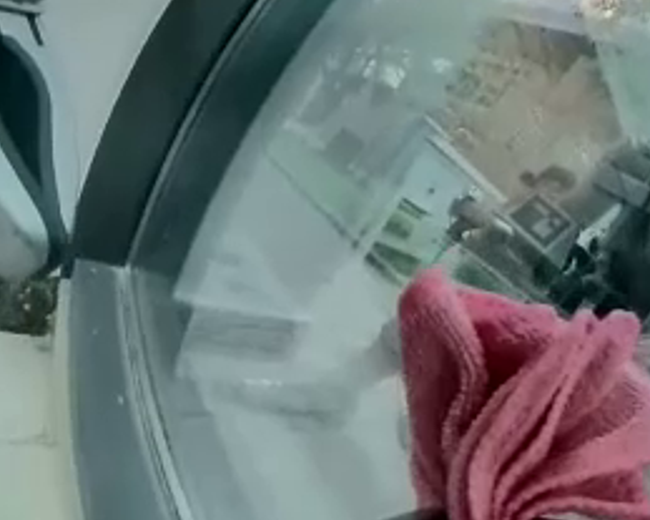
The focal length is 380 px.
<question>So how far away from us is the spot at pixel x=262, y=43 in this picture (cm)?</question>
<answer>54.7</answer>
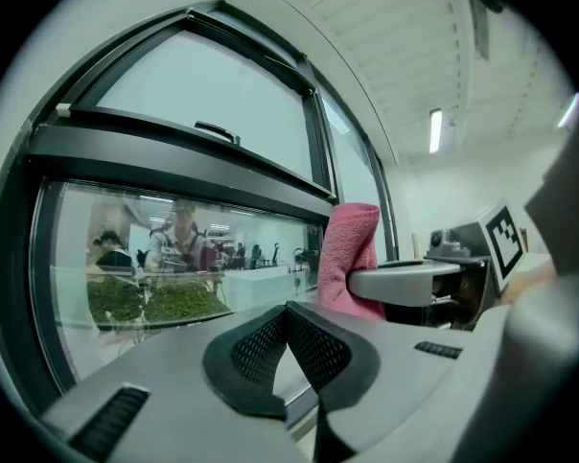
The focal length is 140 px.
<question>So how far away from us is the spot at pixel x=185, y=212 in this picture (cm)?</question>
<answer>27.8</answer>
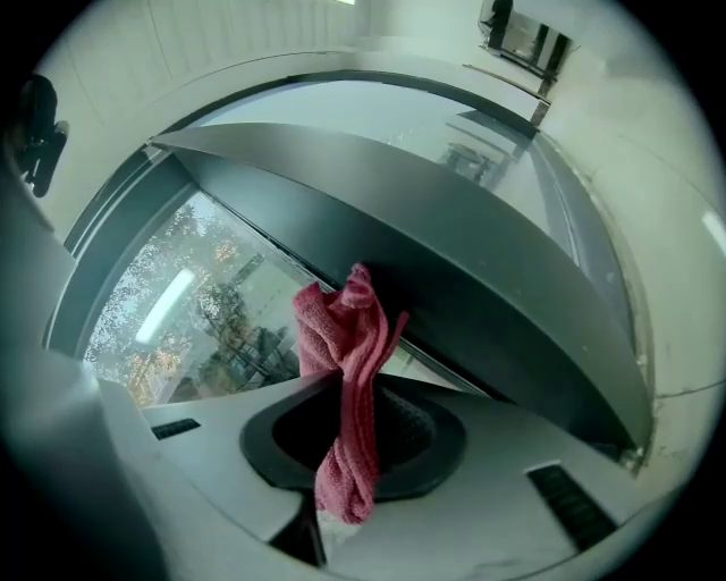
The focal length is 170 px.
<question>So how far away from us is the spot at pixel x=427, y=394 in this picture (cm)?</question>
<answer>7.0</answer>
